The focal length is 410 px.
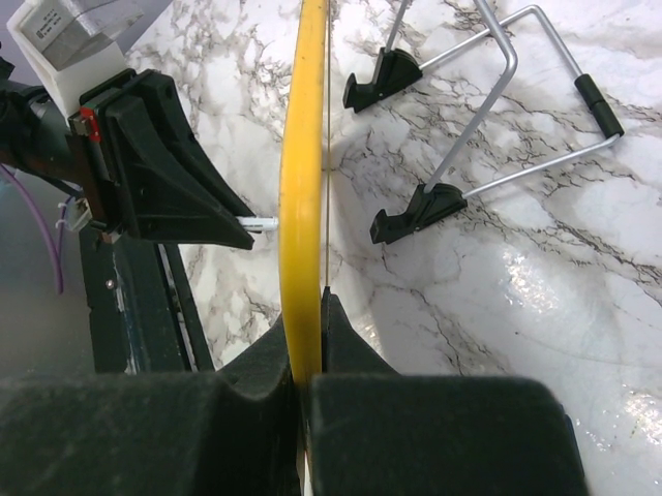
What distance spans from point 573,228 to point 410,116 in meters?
0.167

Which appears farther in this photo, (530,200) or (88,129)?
(530,200)

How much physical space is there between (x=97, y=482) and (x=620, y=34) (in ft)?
1.254

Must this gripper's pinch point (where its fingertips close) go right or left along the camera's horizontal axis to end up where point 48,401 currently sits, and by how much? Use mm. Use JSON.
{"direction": "left", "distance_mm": 17}

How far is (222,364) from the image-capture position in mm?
374

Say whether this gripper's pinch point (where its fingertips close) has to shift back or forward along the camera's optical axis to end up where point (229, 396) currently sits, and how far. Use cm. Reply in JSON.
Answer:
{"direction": "back", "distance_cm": 10.8}

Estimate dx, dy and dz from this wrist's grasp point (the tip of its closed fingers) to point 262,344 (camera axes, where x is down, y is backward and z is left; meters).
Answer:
(0.003, 0.053, 0.011)

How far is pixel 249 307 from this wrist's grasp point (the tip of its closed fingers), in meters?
0.244

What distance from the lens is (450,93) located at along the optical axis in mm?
344

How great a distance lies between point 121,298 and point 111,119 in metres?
0.316

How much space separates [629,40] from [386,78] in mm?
179

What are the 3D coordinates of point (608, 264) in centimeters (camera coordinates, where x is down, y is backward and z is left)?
(0.9, -24.8, -16.9)

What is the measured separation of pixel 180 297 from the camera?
43.2cm

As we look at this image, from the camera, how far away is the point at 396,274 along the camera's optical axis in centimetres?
31.6

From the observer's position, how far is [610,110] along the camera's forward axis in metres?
0.266

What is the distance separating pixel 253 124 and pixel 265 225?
22.4cm

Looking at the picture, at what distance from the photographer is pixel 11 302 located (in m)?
0.621

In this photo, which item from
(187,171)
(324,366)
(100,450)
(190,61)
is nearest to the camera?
(100,450)

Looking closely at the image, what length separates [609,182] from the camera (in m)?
0.262

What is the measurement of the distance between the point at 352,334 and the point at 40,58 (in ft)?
0.691

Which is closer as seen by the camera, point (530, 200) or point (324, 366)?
point (324, 366)

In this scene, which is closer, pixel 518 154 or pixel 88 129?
pixel 88 129

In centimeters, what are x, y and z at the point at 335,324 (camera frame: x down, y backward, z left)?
(2.0, -11.0, 0.0)

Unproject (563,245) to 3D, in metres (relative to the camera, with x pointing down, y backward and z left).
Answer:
(-0.003, -0.264, -0.150)

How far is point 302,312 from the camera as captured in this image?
7.1cm

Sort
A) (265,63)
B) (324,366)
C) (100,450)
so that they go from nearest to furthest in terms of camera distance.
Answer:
(100,450) < (324,366) < (265,63)

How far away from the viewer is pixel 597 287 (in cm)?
24.7
